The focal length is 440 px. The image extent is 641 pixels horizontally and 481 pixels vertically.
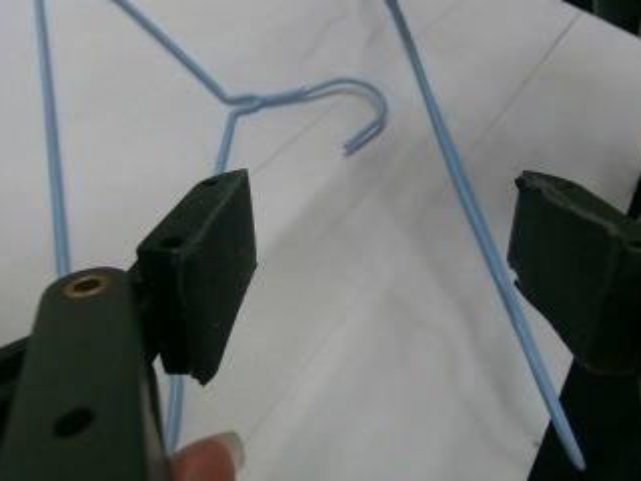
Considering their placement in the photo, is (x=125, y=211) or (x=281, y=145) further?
(x=281, y=145)

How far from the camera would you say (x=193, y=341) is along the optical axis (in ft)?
0.271

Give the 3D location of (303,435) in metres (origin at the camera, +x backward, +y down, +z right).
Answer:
(-0.186, 0.083, -0.007)

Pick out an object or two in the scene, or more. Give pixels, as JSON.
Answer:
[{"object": "hanger hook", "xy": [383, 107]}]

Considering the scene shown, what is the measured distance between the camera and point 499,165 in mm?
283

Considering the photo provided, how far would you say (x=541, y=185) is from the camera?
10.1cm

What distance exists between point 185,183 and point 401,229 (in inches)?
4.86

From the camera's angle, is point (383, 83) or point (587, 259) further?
point (383, 83)

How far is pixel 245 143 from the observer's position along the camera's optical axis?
10.50 inches

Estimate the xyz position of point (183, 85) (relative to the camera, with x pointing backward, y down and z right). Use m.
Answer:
(-0.285, -0.099, -0.087)

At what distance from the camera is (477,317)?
0.224 meters

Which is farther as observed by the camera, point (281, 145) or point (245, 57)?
point (245, 57)

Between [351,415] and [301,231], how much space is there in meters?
0.098

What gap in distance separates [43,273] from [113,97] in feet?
0.392

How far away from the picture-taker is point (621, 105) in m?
0.333

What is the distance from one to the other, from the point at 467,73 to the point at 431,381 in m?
0.243

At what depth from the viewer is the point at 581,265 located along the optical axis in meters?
0.083

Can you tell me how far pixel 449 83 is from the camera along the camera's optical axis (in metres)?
0.321
